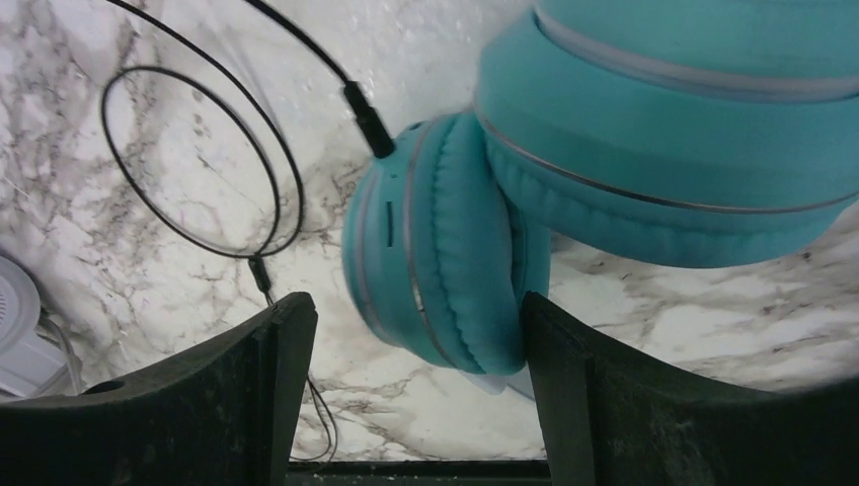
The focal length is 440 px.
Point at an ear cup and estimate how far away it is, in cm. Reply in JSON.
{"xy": [446, 253], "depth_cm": 11.3}
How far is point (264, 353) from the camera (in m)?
0.101
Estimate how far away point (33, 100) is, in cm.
24.0
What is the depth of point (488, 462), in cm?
29.6
